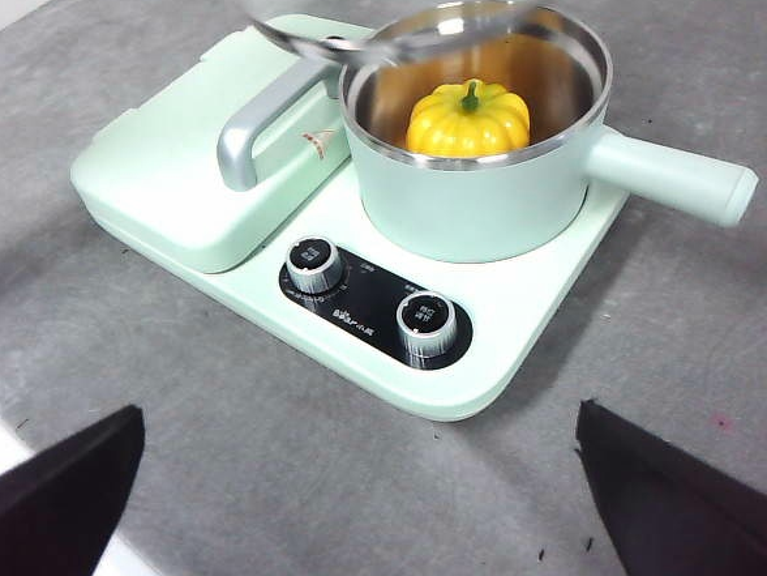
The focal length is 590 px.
Going 7 in along the direction the fingers point: short of the pumpkin still?
Yep.
How far sideways must you move the gripper to be aligned with the pumpkin? Answer in a sentence.
Lining my fingers up with the pumpkin takes a sideways move of 2.7 in to the right.
I want to point straight at the pumpkin. In my camera view, up or down? Answer in a sentence.
From the wrist cam's viewpoint, getting the tool on the pumpkin means going up.
